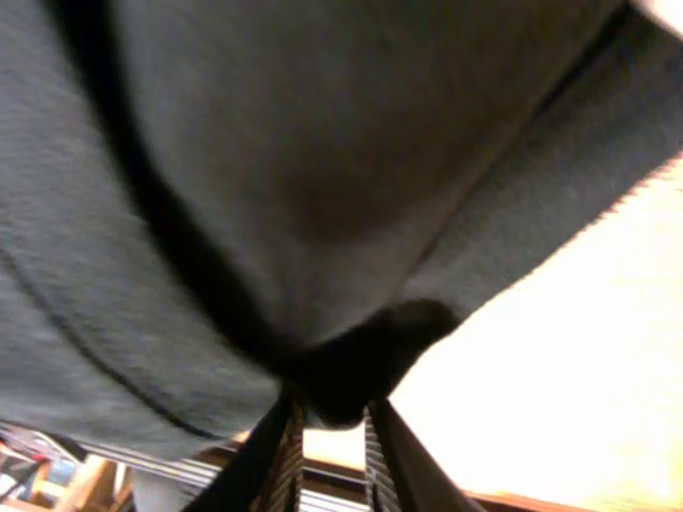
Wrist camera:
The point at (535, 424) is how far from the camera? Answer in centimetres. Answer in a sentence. Its depth is about 19.4 cm.
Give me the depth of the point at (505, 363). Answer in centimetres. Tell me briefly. 16.9 cm from the camera.
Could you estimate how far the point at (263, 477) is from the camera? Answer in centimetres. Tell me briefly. About 6.3 cm from the camera.
